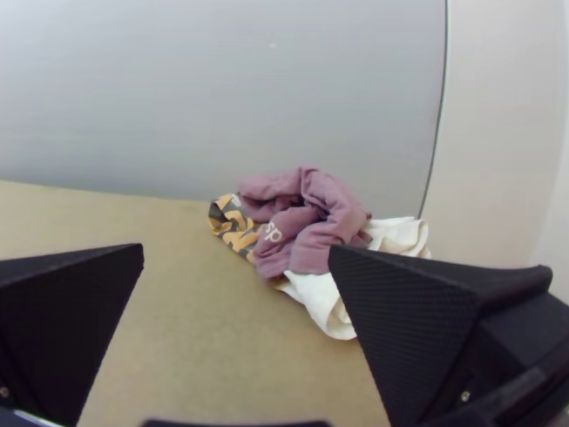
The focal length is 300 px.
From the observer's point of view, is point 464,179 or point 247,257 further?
point 464,179

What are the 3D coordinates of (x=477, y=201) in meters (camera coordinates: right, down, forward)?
(0.615, -0.016, 0.808)

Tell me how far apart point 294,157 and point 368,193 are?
0.698 feet

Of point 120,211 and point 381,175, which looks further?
point 381,175

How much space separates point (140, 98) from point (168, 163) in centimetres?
14.5

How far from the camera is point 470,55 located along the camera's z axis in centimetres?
62.9

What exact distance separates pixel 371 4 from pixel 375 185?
0.431 meters

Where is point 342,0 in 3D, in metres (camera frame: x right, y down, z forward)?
(0.145, -0.455, 0.526)

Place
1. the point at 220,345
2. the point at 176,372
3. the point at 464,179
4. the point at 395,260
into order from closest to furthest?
the point at 395,260 < the point at 176,372 < the point at 220,345 < the point at 464,179

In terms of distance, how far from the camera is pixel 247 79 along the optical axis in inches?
21.46

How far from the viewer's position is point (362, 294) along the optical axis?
9.0 cm

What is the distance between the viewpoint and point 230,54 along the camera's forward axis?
518 millimetres

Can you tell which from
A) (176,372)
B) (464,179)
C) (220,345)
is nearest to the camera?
(176,372)

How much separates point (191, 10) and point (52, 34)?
0.307 m

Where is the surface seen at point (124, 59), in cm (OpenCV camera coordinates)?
(-30.6, -29.6, 46.4)

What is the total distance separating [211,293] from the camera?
31.2cm

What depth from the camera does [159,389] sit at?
0.609 ft

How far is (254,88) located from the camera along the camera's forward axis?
555 millimetres

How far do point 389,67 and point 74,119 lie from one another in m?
0.708

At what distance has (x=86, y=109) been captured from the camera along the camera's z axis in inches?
18.84

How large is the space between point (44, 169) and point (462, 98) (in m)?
1.054

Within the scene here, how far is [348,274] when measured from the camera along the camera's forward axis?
0.099 metres
